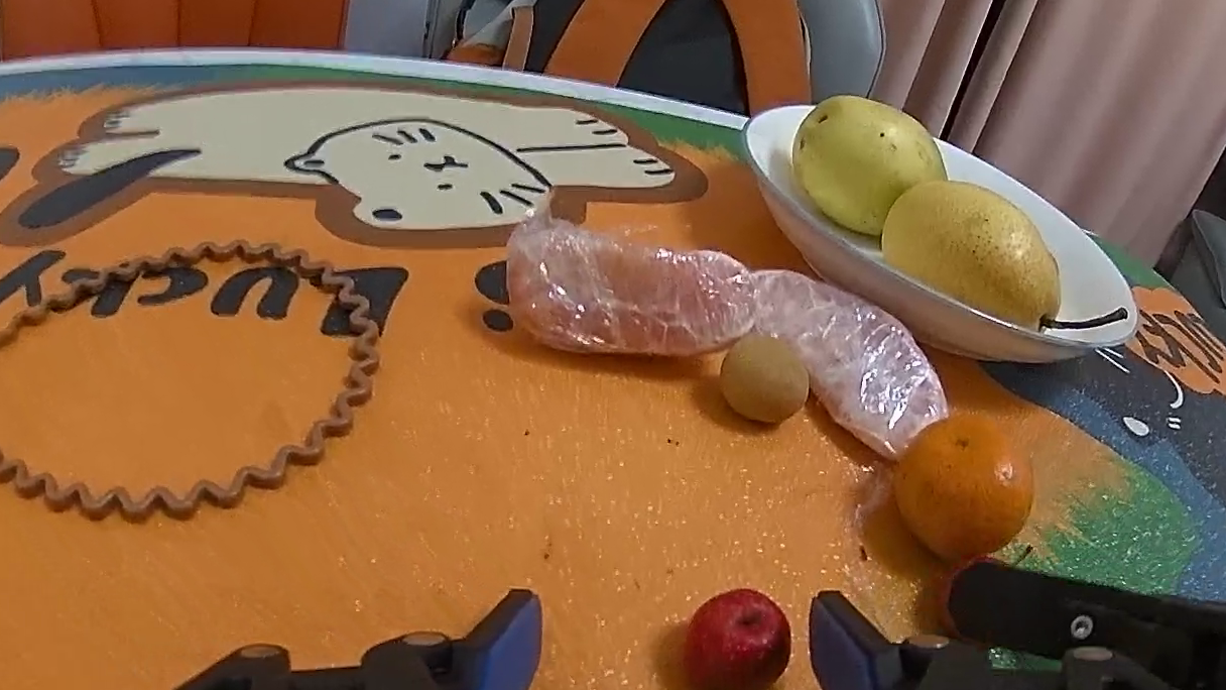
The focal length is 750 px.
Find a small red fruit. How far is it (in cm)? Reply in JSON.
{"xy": [738, 642], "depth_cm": 15.6}
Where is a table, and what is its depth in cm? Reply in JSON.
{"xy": [506, 484], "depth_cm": 19.5}
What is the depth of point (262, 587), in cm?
15.3
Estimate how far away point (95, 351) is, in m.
0.185
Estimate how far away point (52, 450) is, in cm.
15.7
